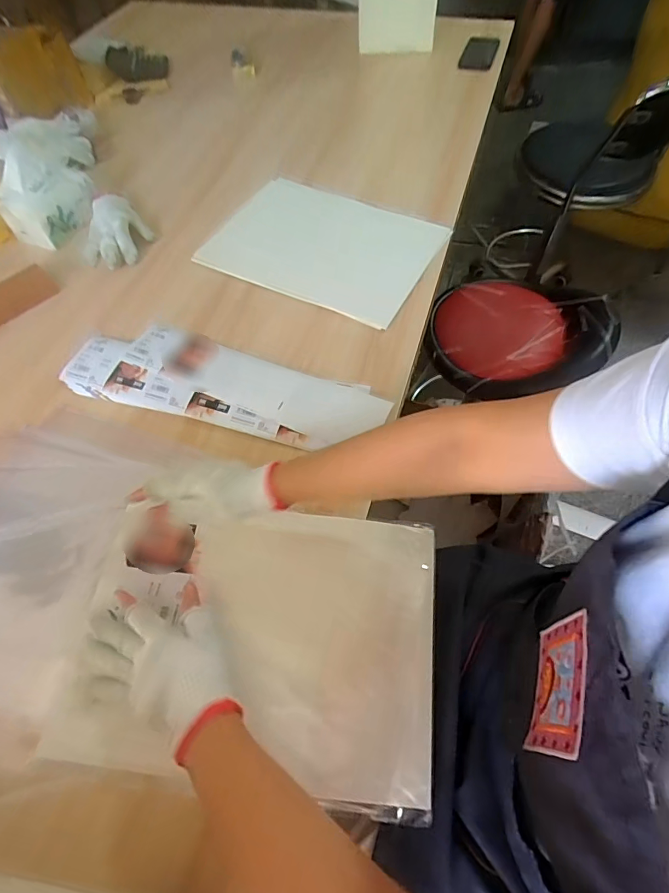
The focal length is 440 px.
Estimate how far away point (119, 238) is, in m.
0.76
